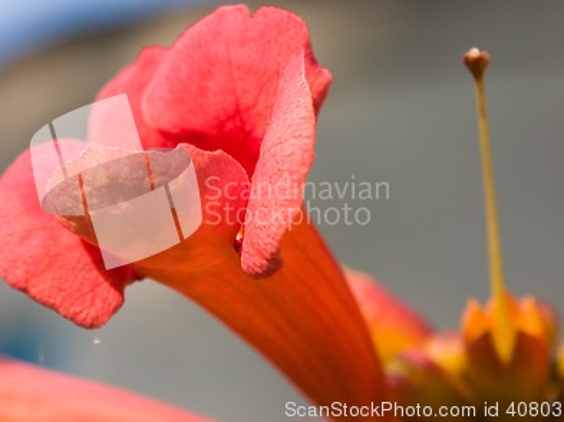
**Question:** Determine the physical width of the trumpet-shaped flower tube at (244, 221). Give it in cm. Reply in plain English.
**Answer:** For the trumpet-shaped flower tube at (244, 221), the width is 4.4 centimetres.

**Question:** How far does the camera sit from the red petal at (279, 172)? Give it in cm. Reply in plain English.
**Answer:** Relative to the camera, the red petal at (279, 172) sits at a depth of 16.8 centimetres.

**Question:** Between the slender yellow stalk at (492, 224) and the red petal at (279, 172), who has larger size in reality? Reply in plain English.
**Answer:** Of the slender yellow stalk at (492, 224) and the red petal at (279, 172), the one you would call bigger is the slender yellow stalk.

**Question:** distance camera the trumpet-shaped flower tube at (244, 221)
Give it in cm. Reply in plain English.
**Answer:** From where the picture was taken, the trumpet-shaped flower tube at (244, 221) is about 17.9 centimetres away.

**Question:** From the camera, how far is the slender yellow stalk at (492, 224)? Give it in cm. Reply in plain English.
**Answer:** Looking through the camera, the slender yellow stalk at (492, 224) is about 21.6 centimetres away.

